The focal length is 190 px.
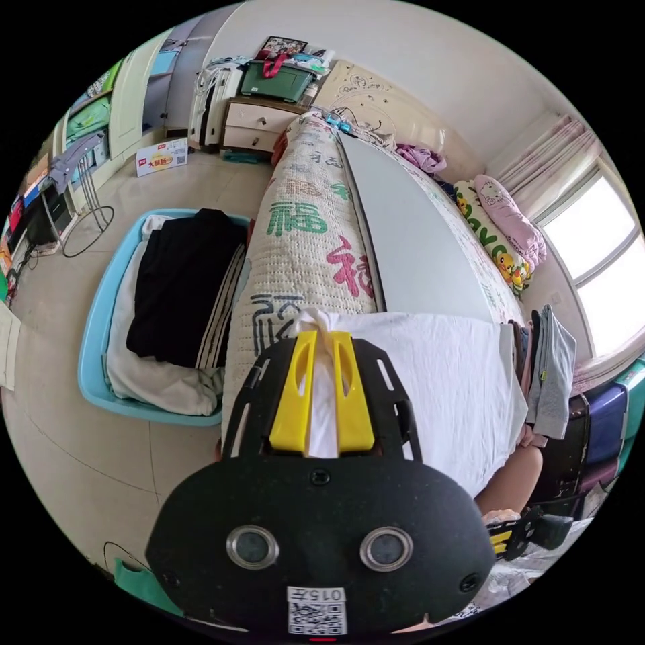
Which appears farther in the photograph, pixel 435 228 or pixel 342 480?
pixel 435 228

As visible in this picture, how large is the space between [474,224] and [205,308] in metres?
1.822

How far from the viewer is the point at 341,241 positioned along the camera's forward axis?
11.83 inches

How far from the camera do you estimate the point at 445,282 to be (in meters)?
0.387

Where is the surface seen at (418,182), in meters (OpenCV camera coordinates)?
(0.596, -0.919, 0.890)

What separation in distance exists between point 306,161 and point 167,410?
2.433ft

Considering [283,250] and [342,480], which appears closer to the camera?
[342,480]

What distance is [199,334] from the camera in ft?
1.232

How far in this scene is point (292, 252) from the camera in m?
0.251

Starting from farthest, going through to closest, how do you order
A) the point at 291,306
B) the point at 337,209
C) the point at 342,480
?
the point at 337,209
the point at 291,306
the point at 342,480

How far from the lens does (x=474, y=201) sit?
1.094m

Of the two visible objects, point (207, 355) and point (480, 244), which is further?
point (480, 244)

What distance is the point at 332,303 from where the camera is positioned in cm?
23.9

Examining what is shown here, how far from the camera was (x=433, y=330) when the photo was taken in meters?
0.244

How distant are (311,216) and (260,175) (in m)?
1.331

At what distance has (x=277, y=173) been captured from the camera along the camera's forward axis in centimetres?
40.0

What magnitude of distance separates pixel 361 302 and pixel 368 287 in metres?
0.037

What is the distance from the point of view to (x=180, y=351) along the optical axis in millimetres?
348

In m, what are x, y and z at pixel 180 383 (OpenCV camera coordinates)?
(-0.322, 0.123, 0.337)

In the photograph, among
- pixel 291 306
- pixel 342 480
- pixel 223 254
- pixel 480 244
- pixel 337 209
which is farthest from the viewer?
pixel 480 244

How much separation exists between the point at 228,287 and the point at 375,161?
85.4cm

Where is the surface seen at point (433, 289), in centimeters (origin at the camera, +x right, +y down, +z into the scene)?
(22.0, -7.7, 34.2)

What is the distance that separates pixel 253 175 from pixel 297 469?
1.669m
